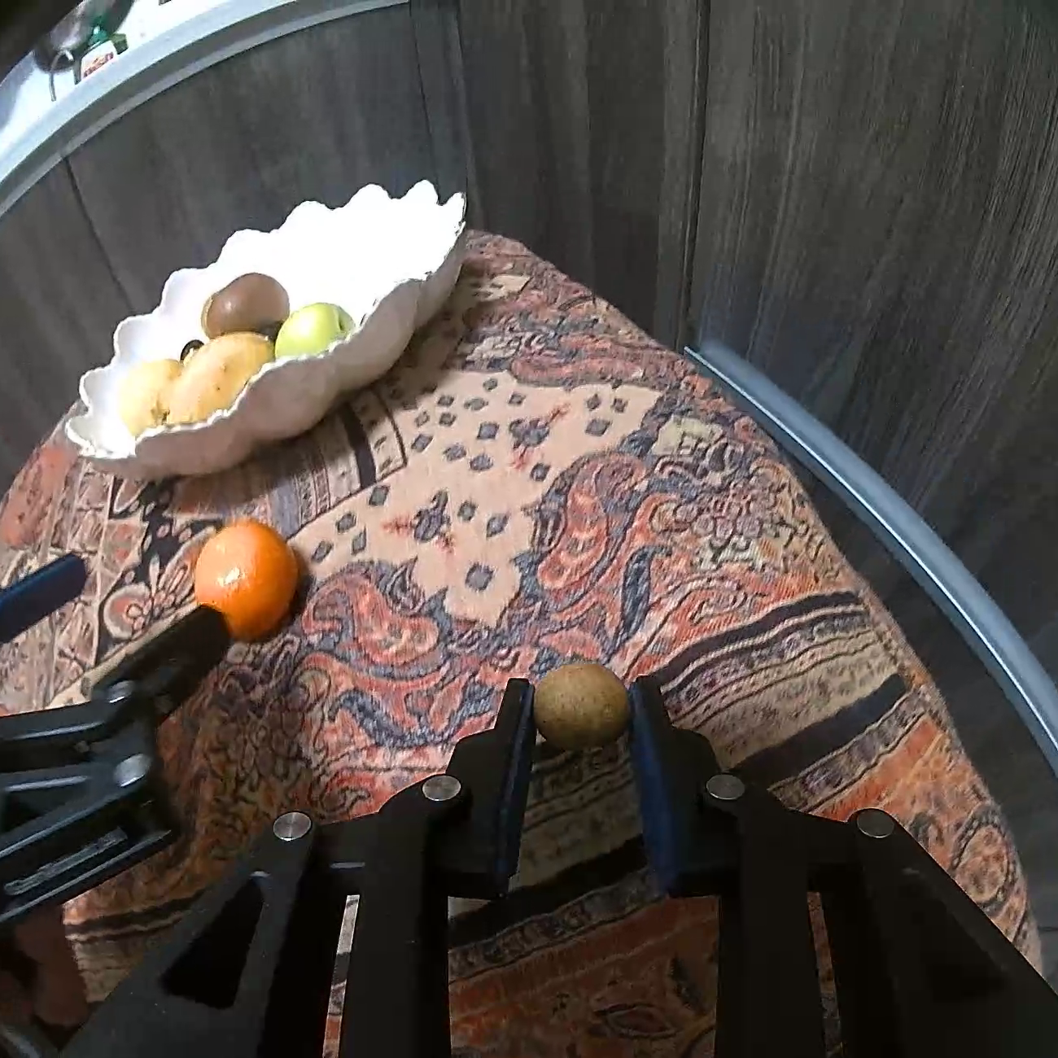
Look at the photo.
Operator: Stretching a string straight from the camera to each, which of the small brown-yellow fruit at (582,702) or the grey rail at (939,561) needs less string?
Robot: the small brown-yellow fruit
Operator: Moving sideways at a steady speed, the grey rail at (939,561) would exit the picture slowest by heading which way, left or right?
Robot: left
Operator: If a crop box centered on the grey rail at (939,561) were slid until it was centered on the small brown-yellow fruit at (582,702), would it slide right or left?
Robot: left
